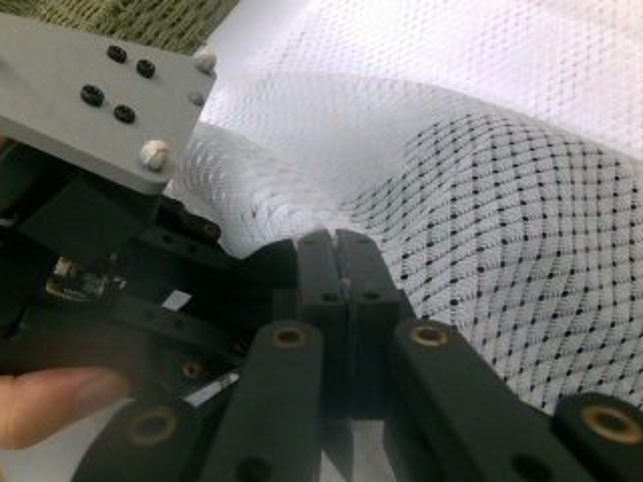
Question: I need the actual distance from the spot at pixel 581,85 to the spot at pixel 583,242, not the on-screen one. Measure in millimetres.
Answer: 136 millimetres

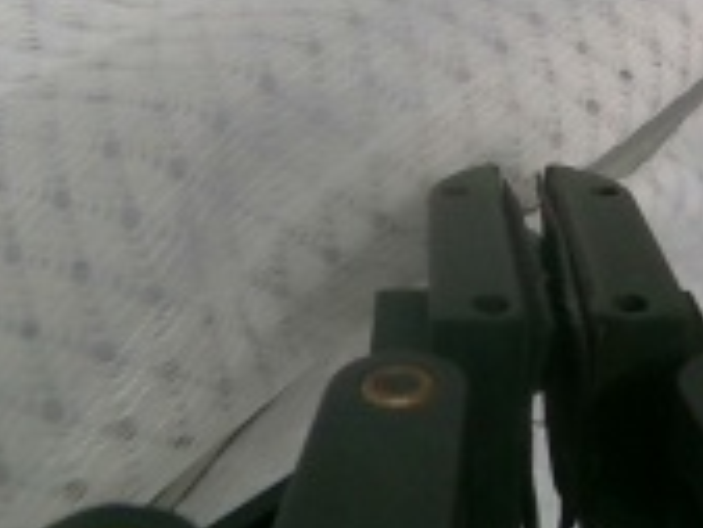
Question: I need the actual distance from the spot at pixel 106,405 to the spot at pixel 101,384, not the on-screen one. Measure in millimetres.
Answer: 5 millimetres

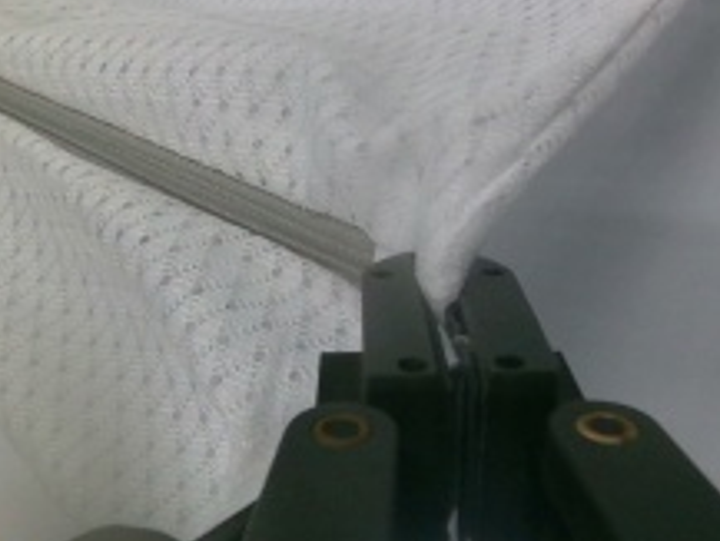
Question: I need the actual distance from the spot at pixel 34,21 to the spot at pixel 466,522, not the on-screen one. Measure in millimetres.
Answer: 203 millimetres

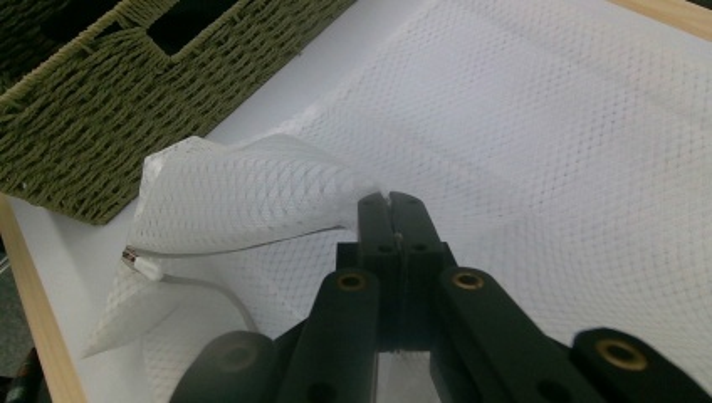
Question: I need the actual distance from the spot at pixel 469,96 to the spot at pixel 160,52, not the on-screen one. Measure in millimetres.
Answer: 239 millimetres

